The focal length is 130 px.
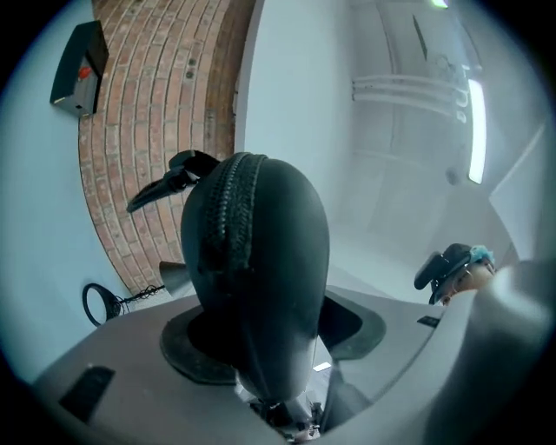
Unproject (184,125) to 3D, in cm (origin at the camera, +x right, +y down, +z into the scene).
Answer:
(-38.4, -40.0, 41.3)

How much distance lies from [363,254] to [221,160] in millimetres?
1717

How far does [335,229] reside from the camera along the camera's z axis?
73.42 inches

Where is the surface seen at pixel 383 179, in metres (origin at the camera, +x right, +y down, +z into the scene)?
(1.523, -0.583, 1.512)

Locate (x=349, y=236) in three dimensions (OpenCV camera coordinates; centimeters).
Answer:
(104.6, 23.2, 171.6)

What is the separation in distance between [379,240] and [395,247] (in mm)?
270

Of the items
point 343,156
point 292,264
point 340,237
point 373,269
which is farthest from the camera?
point 340,237

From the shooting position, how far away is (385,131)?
4.240ft

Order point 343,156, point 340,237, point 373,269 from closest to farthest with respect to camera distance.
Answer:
point 373,269
point 343,156
point 340,237

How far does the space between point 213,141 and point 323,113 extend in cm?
92.4

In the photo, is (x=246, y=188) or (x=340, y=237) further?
(x=340, y=237)

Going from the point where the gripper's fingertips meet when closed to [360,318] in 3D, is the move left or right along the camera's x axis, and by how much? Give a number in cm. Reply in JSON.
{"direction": "right", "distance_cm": 3.7}

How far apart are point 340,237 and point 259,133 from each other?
1614 millimetres

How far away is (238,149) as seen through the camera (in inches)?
21.76

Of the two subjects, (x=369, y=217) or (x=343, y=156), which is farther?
(x=369, y=217)

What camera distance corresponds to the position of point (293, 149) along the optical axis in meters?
0.77

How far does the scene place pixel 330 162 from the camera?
3.906 feet

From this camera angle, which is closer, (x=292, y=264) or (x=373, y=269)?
(x=292, y=264)

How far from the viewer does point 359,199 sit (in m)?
1.83

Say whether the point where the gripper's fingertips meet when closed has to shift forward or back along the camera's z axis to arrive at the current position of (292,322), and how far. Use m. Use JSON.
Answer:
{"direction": "back", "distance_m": 0.051}

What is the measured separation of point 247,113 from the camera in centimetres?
47.6

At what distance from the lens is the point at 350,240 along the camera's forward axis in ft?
5.39

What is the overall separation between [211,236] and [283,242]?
34mm

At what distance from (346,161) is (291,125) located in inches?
47.99

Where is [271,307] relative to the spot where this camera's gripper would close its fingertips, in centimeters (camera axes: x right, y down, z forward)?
(-1.0, -1.1, -5.3)

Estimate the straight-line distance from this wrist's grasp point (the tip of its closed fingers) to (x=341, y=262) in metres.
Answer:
1.42

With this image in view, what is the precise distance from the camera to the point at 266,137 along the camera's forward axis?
59.7 centimetres
